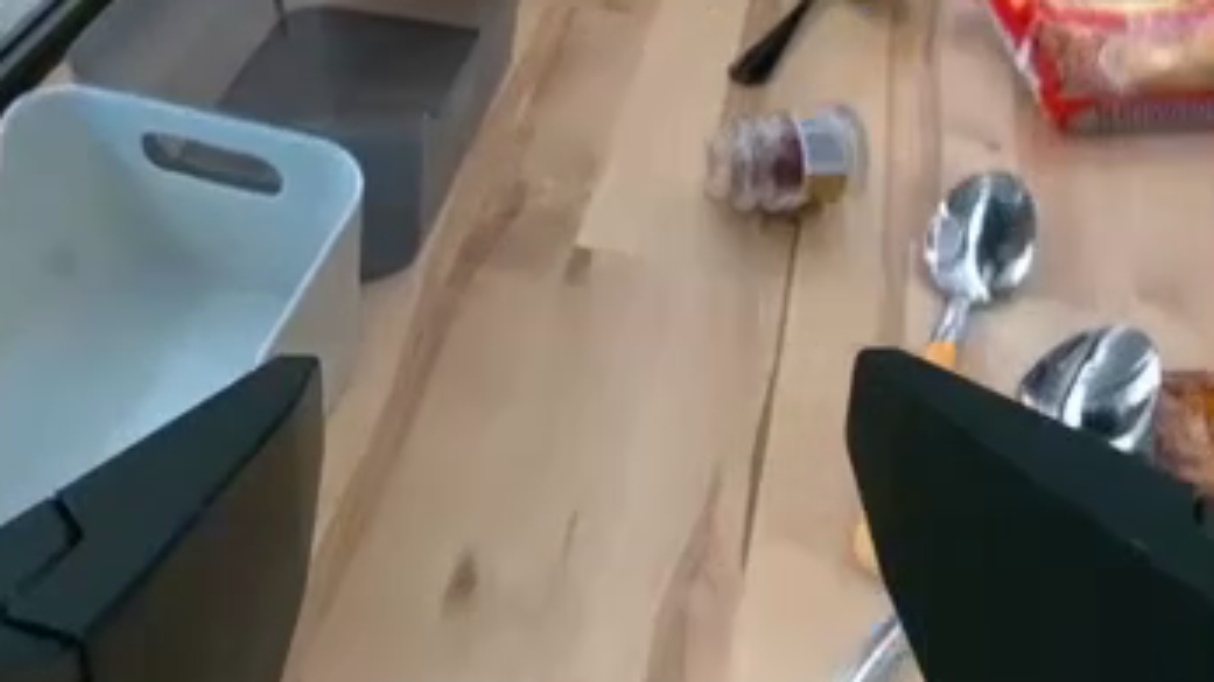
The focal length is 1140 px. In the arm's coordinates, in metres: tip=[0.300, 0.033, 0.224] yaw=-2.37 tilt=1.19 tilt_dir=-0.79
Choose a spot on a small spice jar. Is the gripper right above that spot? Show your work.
Small spice jar: at (785, 159)
Where the gripper would land: below the image
Error right in the image ≈ 0.106 m
Error up in the image ≈ 0.286 m
Image right, in the arm's axes = (cos(yaw), sin(yaw)) = (cos(-2.37), sin(-2.37)) = (-0.717, -0.697)
Image up, in the arm's axes = (-sin(yaw), cos(yaw)) = (0.697, -0.717)
Move = error right × image right + error up × image up = 0.106 × (-0.717, -0.697) + 0.286 × (0.697, -0.717) = (0.123, -0.279) m
Target = tip + move = (0.300, 0.033) + (0.123, -0.279) = (0.423, -0.246) m
Length of the move = √(0.123² + (-0.279)²) = 0.305 m
Lined up (within 0.02 m)? 0.305 ≥ 0.02, so no
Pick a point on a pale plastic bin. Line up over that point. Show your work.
Pale plastic bin: at (148, 271)
Where the gripper would land: below the image
Error right in the image ≈ -0.145 m
Error up in the image ≈ 0.238 m
Image right, in the arm's axes = (cos(yaw), sin(yaw)) = (cos(-2.37), sin(-2.37)) = (-0.717, -0.697)
Image up, in the arm's axes = (-sin(yaw), cos(yaw)) = (0.697, -0.717)
Move = error right × image right + error up × image up = -0.145 × (-0.717, -0.697) + 0.238 × (0.697, -0.717) = (0.270, -0.070) m
Target = tip + move = (0.300, 0.033) + (0.270, -0.070) = (0.570, -0.037) m
Length of the move = √(0.270² + (-0.070)²) = 0.279 m
Lined up before the move (within 0.02 m)? 0.279 ≥ 0.02, so no
